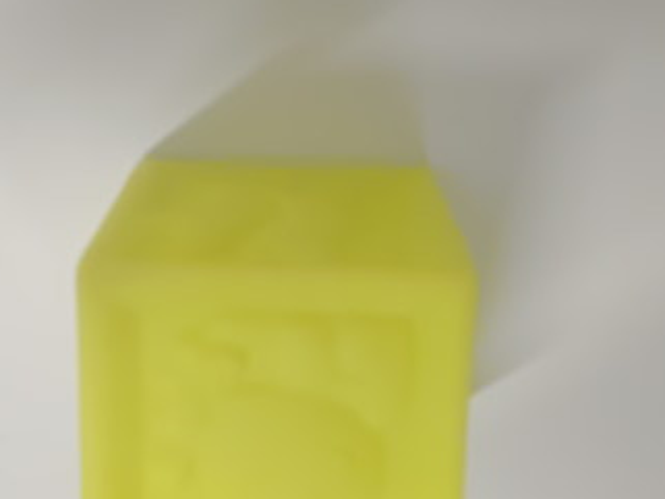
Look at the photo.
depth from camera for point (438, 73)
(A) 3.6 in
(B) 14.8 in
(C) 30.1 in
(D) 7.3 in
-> D
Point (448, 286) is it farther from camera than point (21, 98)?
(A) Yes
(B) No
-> B
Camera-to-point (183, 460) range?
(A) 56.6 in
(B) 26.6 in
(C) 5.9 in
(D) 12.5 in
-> C
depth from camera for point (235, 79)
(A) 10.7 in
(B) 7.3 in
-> B
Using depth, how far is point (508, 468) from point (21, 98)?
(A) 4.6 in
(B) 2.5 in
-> A
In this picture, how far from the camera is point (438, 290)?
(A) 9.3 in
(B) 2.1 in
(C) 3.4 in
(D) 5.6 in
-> D
